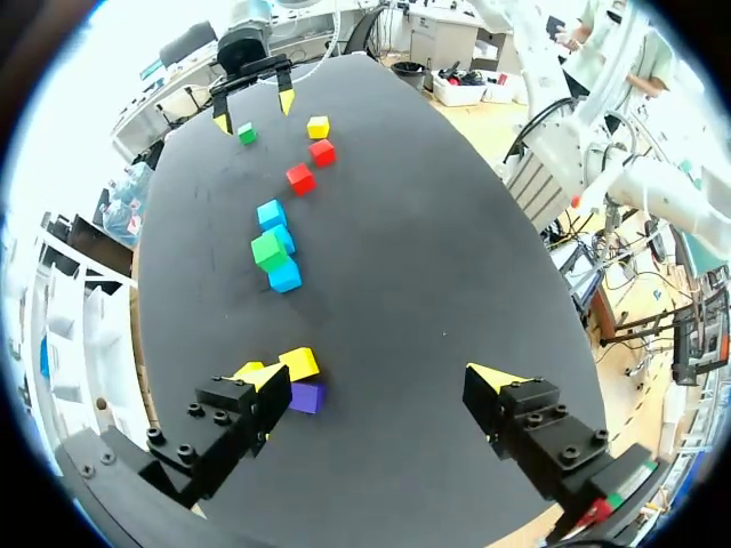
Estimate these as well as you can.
### Which is the far one, pixel <545, 276> or pixel <444, 402>?
pixel <545, 276>

### Guess how far pixel <361, 91> is from the lens. A rough figure will do.
418 mm

### Now find how far pixel <522, 352> is from pixel <312, 268>. A rough figure will do.
286 mm

### Out of pixel <312, 268> and pixel <370, 401>, which one is the farther away?
pixel <312, 268>

### What is the direct line distance between pixel <425, 434> and pixel <545, 276>? A rough figure will do.
262 mm

### What is the Euclidean distance between pixel <370, 401> and pixel <361, 91>? A rough figure will do.
583 mm

